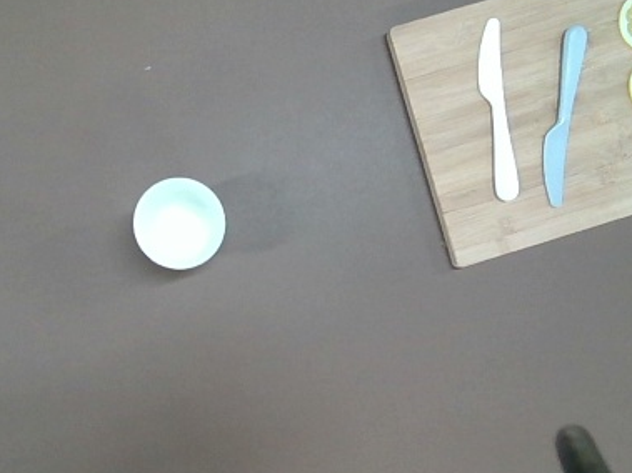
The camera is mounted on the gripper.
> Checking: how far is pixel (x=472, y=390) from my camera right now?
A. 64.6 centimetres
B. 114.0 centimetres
A
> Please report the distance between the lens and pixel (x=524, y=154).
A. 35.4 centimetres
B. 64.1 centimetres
B
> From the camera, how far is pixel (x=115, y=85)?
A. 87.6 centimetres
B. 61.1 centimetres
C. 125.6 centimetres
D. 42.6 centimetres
B
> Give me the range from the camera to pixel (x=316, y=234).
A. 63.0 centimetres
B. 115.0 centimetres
A
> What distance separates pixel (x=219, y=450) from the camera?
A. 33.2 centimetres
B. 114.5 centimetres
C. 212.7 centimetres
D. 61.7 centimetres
D
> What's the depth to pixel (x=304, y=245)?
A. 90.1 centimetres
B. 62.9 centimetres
B
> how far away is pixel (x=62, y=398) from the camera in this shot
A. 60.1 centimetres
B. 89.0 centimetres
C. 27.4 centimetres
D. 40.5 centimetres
A
